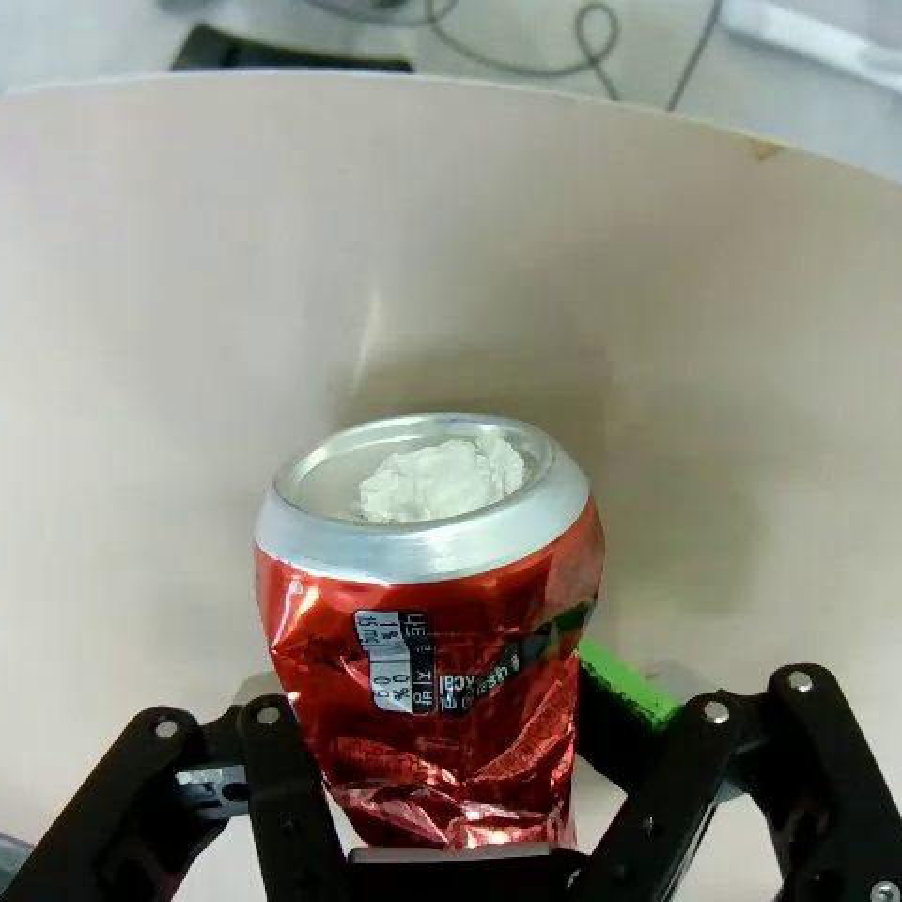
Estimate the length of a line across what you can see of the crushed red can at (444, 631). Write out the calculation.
True size: about 4.5 cm
Edges: (265, 631), (579, 631)
Size in pixels = 579 - 265 = 314 px
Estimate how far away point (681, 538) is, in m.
0.141
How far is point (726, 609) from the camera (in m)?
0.151
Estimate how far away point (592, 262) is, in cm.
11.2
